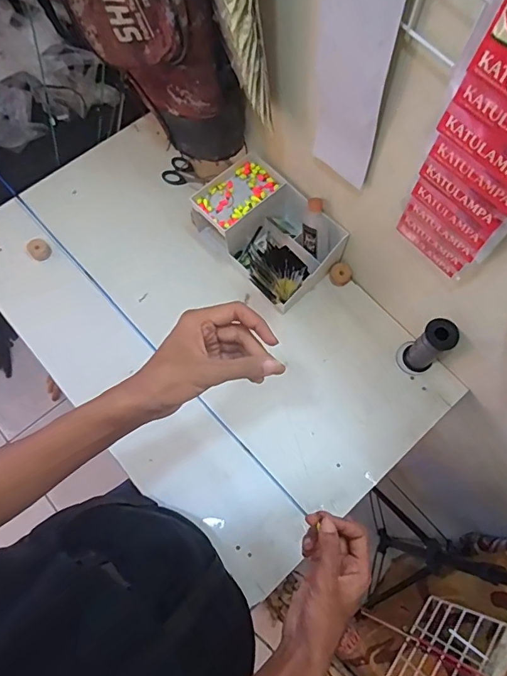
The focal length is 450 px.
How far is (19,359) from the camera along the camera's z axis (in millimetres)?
1436

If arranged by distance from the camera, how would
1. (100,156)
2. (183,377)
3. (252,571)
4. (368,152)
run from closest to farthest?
(183,377) → (368,152) → (252,571) → (100,156)

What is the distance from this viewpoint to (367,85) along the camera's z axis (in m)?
0.46

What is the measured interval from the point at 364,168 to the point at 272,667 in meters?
0.56

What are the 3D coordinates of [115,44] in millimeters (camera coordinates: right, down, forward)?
(-174, -372, 585)

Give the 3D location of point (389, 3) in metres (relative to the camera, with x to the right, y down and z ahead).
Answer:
(0.118, -0.289, 0.385)

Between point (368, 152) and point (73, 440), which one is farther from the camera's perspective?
point (368, 152)

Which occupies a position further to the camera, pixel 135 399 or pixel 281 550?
pixel 281 550

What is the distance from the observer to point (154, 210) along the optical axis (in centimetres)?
86.3

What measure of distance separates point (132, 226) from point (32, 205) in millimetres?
190

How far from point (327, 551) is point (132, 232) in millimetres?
663

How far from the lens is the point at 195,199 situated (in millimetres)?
751

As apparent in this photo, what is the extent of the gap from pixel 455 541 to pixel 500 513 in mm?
240

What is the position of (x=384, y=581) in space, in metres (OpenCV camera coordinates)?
(0.367, 0.677, 1.215)

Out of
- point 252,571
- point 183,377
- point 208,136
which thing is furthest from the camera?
point 208,136

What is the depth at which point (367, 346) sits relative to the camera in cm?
74.4

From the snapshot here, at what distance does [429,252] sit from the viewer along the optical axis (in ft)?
1.84

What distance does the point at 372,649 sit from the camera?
3.208 ft

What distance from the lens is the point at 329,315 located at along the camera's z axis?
765mm

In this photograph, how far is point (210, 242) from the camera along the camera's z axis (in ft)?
2.70

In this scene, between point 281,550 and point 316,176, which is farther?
point 316,176

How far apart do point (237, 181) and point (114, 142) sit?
30.7 cm

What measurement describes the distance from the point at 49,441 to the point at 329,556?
0.27 meters
